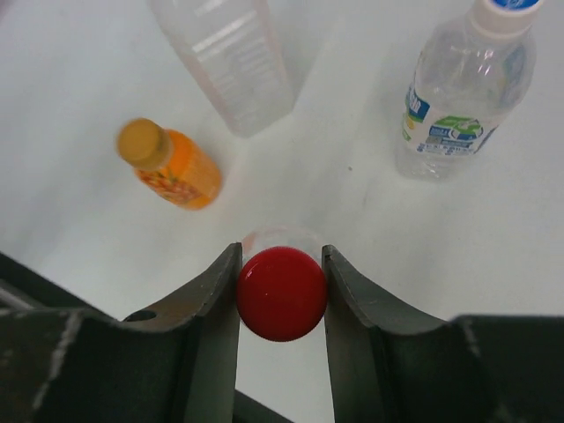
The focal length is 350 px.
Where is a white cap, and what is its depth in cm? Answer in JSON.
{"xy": [500, 19], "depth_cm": 16.9}
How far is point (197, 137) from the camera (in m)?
0.404
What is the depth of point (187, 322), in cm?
7.0
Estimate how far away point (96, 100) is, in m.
0.442
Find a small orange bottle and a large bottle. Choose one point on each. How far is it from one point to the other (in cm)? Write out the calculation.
Small orange bottle: pixel (169, 162), depth ≈ 29.6 cm
Large bottle: pixel (478, 56), depth ≈ 19.1 cm
Offset in the image plane ≈ 21.3 cm
Depth offset = 29.6 - 19.1 = 10.5 cm
Straight-line distance = sqrt(offset in the image plane^2 + depth offset^2) = sqrt(21.3^2 + 10.5^2) = 23.7 cm
